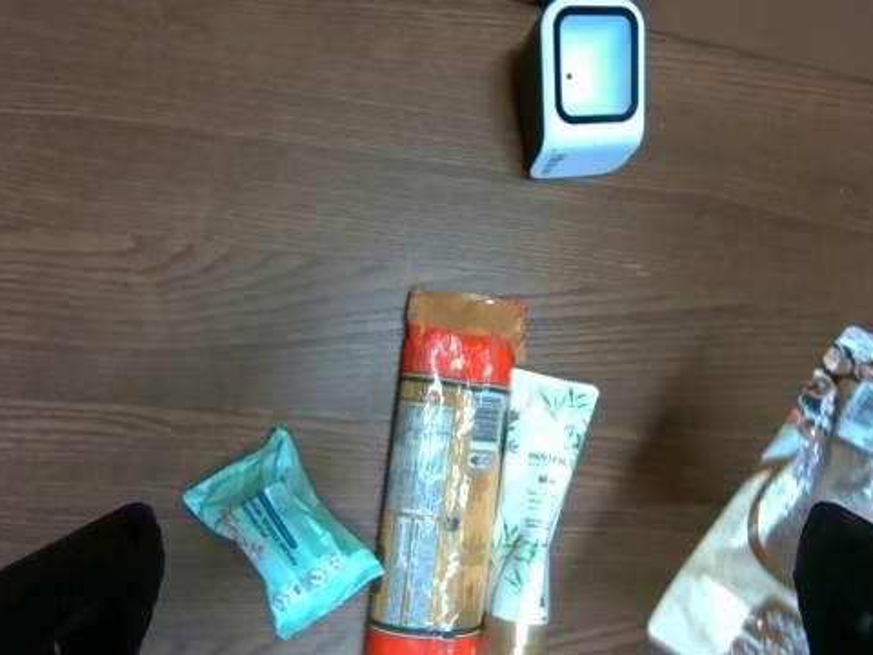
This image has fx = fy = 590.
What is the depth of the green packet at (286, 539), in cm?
42.3
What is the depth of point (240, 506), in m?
0.403
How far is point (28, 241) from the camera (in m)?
0.420
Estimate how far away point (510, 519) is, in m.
0.452
